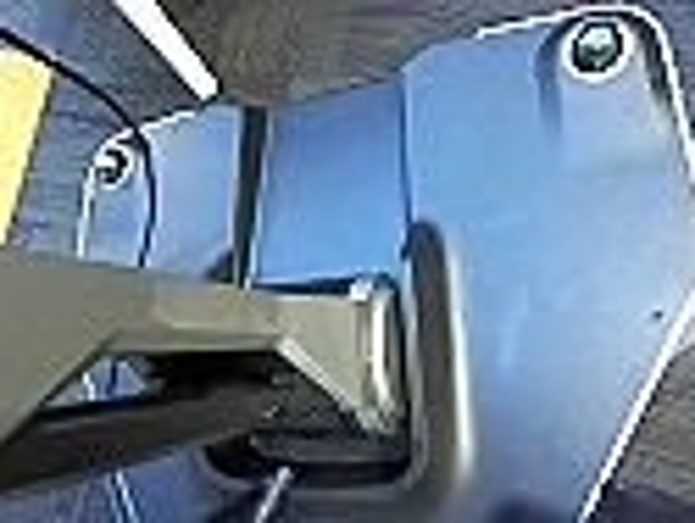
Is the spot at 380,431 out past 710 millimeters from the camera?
No.
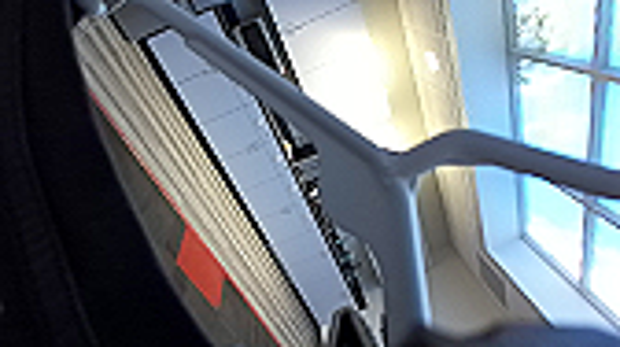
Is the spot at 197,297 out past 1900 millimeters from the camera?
Yes.
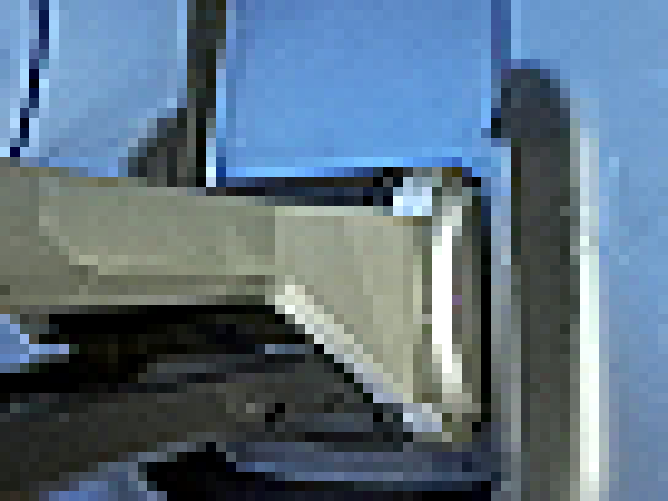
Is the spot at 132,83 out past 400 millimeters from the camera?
Yes.
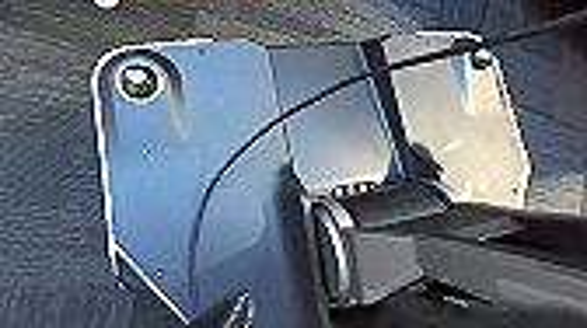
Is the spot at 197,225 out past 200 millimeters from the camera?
Yes.
